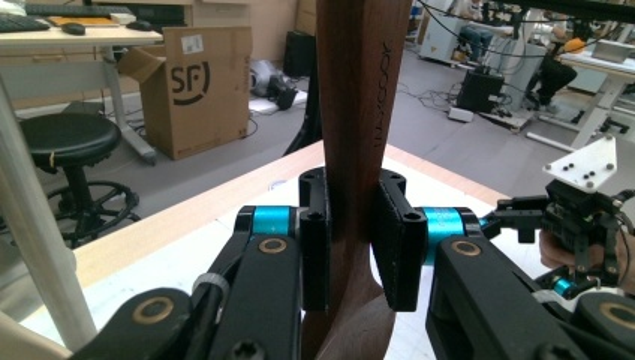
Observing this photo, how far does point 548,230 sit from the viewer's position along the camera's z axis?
0.37 metres

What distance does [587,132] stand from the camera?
264.9 cm

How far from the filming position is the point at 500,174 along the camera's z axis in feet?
7.15

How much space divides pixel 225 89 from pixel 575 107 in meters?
3.95

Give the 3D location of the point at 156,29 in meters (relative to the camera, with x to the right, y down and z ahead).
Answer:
(-0.719, -0.670, 1.440)

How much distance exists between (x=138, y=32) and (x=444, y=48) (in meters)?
4.71

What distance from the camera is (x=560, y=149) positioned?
2.71 m

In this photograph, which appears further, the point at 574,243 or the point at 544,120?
the point at 544,120

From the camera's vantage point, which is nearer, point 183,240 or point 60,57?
point 183,240

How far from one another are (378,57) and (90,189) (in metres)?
1.59

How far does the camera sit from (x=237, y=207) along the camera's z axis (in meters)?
0.51

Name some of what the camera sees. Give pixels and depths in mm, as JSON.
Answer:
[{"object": "handle", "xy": [360, 113], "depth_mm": 77}]

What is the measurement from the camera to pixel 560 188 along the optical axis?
1.114ft

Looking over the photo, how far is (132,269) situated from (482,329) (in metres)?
0.42

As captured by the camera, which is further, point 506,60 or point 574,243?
point 506,60

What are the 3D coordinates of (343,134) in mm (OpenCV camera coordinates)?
(6, -11, 80)

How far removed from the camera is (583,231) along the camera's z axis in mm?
333

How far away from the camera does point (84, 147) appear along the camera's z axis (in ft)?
3.17
